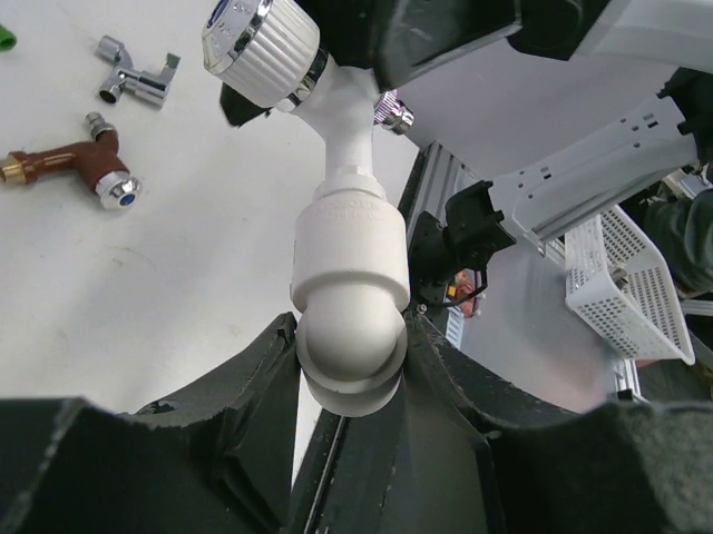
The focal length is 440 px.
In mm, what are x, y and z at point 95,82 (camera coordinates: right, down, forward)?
(-277, -200, 453)

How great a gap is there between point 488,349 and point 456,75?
0.453 m

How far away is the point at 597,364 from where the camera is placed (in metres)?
0.806

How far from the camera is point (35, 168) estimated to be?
1.171 ft

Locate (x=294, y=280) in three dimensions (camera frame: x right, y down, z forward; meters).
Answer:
(-0.020, 0.002, 0.133)

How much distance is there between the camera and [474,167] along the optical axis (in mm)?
851

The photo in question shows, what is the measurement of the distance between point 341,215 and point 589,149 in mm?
422

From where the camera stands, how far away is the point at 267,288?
1.522 ft

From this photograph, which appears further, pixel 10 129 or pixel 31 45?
pixel 31 45

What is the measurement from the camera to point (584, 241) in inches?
34.69

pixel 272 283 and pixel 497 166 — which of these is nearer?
pixel 272 283

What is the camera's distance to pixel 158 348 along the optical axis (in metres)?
0.371

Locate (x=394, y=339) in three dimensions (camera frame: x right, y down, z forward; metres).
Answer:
(0.010, 0.019, 0.126)

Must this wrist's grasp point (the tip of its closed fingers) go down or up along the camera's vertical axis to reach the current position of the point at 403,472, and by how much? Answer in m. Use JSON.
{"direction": "down", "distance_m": 0.189}

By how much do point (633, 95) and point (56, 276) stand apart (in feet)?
2.685

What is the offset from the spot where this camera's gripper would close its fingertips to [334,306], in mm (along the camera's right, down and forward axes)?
(-5, -8, -26)

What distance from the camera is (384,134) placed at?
0.739 metres

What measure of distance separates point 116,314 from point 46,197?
4.72 inches

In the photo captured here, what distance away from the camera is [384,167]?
27.33 inches

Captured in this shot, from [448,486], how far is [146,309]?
36.4 cm

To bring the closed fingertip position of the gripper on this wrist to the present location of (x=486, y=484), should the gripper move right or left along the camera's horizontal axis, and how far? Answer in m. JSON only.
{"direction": "right", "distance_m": 0.018}

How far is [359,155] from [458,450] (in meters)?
0.116

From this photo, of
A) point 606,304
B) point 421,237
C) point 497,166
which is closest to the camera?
point 421,237

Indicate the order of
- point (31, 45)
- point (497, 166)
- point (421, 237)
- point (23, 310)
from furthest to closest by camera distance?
point (497, 166)
point (421, 237)
point (31, 45)
point (23, 310)

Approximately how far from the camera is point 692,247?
1639 mm

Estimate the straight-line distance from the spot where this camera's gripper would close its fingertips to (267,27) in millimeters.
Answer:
113

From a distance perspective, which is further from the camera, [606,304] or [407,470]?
[606,304]
